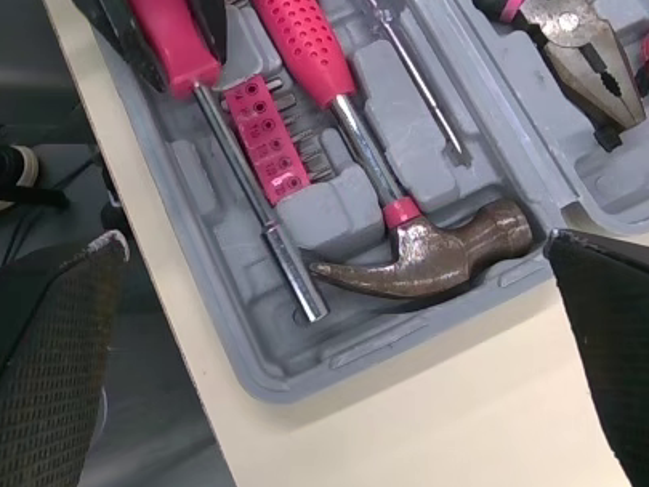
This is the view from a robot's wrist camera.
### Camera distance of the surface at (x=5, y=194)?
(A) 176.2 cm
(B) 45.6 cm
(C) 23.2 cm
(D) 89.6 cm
(D) 89.6 cm

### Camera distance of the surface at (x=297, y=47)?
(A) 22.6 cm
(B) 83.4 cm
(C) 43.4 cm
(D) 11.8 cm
(A) 22.6 cm

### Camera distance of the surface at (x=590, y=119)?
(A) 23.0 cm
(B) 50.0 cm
(A) 23.0 cm

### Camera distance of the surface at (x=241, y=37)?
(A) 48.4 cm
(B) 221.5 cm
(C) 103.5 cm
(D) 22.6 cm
(D) 22.6 cm

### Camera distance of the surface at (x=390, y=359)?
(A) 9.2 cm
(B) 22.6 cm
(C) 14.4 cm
(B) 22.6 cm

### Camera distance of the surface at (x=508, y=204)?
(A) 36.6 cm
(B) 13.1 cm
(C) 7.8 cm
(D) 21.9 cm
(D) 21.9 cm

